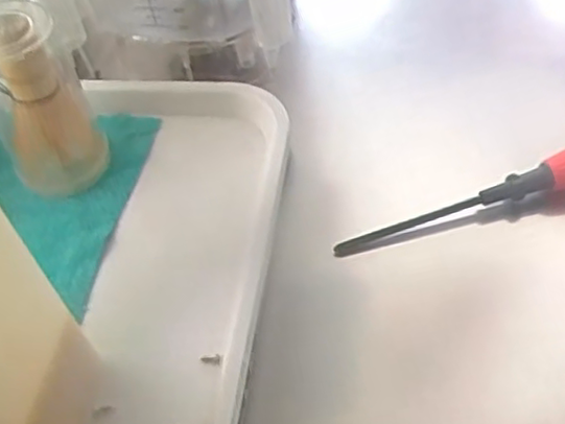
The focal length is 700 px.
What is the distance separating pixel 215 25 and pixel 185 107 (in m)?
0.058

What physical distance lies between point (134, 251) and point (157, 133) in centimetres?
9.4

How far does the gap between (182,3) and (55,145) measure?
0.400 feet

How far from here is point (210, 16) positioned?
469mm

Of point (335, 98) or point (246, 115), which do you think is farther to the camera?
point (335, 98)

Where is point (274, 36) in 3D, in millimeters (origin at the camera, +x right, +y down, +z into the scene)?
(-5, -110, 435)

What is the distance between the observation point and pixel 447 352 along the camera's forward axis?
0.769m

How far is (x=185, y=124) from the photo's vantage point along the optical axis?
477mm

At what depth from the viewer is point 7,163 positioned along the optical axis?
44.4 cm

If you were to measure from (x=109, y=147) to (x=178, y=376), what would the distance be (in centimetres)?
17.4

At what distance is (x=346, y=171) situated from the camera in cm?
77.8

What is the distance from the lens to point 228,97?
0.474 metres

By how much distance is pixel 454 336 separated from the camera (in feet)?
2.518

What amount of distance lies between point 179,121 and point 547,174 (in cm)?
24.1

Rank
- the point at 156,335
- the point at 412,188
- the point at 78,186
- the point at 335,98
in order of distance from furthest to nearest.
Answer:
the point at 412,188 → the point at 335,98 → the point at 78,186 → the point at 156,335

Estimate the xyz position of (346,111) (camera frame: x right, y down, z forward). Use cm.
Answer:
(6.7, -10.6, 72.9)

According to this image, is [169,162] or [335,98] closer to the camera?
[169,162]

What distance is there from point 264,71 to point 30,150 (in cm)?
16.9

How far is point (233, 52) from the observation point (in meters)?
0.483

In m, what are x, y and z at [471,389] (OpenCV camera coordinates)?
(0.209, 0.195, 0.761)

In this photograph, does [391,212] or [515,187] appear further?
[391,212]

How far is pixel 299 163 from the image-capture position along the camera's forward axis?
0.760 metres

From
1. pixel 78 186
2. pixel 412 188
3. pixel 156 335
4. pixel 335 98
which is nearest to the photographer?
pixel 156 335
